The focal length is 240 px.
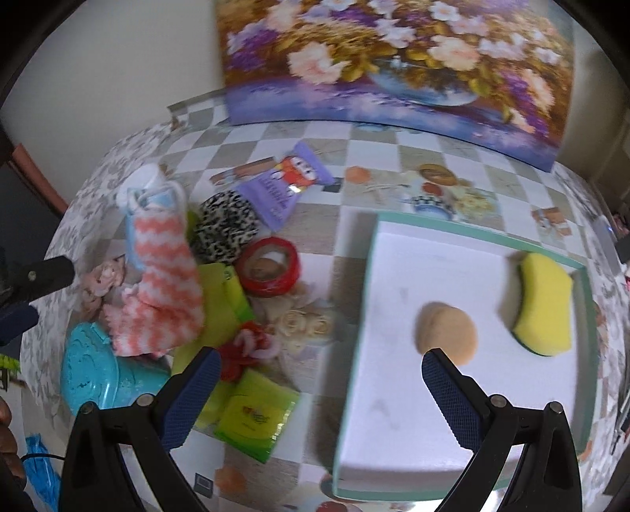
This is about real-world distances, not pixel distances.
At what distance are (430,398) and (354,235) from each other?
162 mm

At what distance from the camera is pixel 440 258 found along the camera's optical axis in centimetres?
20.8

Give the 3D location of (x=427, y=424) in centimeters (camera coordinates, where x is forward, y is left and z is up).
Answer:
(15.3, -8.6, -11.7)

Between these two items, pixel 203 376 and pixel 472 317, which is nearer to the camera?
pixel 203 376

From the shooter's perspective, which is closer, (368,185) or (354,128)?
(368,185)

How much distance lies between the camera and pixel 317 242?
22.9cm

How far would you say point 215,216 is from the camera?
0.212m

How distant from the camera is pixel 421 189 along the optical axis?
0.248 m

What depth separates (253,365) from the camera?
0.580 ft

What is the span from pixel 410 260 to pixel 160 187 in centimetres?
23.0

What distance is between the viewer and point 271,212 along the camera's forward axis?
232 millimetres

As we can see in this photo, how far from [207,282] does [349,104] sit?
31.1 centimetres

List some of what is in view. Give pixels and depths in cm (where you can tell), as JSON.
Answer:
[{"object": "white tray", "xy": [398, 445], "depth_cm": 14.9}, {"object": "yellow sponge", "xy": [545, 305]}, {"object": "tan round sponge", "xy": [447, 333], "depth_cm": 16.7}]

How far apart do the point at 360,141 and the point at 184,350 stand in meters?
0.321

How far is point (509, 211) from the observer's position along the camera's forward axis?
22.8 cm

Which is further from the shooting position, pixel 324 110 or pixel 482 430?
pixel 324 110

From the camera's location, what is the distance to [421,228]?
0.207 m

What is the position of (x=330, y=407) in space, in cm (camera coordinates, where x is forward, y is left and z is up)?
(17.0, -0.9, -10.1)
